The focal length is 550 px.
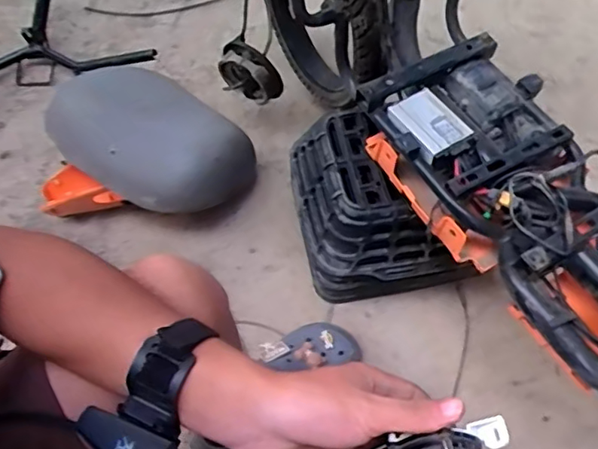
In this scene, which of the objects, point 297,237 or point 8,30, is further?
point 8,30

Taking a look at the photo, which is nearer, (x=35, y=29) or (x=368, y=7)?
(x=368, y=7)

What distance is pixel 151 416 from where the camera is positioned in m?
0.34

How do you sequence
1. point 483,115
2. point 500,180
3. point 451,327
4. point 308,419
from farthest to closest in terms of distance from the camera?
point 451,327 → point 483,115 → point 500,180 → point 308,419

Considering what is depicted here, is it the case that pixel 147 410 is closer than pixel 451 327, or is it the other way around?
pixel 147 410

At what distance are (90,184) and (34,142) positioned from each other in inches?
8.75

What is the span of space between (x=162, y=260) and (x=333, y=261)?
15.77 inches

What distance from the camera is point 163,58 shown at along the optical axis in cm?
113.4

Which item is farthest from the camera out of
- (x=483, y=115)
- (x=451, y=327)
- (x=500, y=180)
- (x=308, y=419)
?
(x=451, y=327)

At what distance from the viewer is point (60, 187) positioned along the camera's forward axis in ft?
2.97

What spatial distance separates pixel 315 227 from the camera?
31.45 inches

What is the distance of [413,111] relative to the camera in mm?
725

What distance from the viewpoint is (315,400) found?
0.33 metres

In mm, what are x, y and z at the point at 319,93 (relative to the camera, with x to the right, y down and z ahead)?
(40, -250, 1043)

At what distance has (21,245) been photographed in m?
0.37

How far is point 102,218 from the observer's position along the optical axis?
3.104 ft

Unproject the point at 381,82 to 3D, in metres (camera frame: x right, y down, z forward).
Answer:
(0.110, -0.189, 0.727)

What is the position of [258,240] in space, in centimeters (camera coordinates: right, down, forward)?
(-7.0, 2.8, 95.2)

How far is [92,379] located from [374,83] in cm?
51.7

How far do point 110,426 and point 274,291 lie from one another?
56.0cm

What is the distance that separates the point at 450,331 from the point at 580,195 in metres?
0.30

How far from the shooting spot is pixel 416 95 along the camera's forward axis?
734 mm

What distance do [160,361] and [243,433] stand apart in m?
0.07
